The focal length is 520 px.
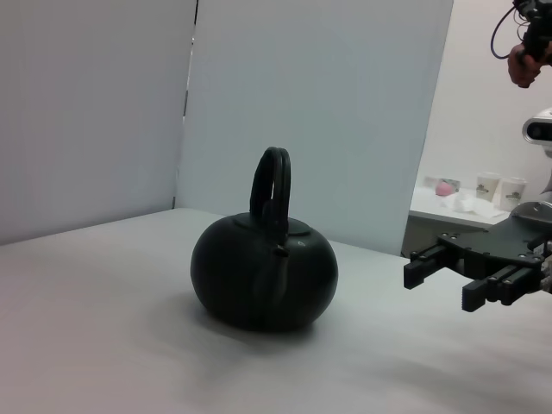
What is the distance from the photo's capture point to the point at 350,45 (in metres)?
0.806

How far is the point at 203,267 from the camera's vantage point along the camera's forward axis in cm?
44.5

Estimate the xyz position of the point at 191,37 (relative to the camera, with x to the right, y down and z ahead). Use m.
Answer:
(-0.130, -0.283, 0.871)

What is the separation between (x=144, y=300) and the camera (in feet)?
1.597

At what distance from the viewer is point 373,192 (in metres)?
0.830

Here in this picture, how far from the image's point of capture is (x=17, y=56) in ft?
1.822

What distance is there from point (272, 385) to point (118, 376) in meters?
0.103

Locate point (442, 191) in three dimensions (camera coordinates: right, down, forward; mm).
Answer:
(743, -75, 2284)

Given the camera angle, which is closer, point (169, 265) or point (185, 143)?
point (169, 265)

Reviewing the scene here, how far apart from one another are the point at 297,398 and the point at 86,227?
0.459 m

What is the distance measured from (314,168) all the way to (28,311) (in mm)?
522

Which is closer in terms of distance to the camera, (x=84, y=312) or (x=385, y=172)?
(x=84, y=312)

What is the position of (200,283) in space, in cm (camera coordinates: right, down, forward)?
(-6.0, 6.4, 45.0)

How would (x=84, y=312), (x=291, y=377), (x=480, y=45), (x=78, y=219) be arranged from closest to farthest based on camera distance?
1. (x=291, y=377)
2. (x=84, y=312)
3. (x=78, y=219)
4. (x=480, y=45)

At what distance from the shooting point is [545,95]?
2348 mm

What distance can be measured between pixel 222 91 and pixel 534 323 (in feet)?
1.883

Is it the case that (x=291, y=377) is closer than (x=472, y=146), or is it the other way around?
(x=291, y=377)

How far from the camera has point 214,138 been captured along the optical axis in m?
0.896

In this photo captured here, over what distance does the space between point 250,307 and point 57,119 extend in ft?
1.192

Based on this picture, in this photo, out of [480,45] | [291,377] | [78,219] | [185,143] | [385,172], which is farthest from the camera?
[480,45]

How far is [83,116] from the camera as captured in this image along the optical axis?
667mm

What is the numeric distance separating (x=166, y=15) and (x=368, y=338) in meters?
0.572

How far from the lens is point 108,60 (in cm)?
68.9
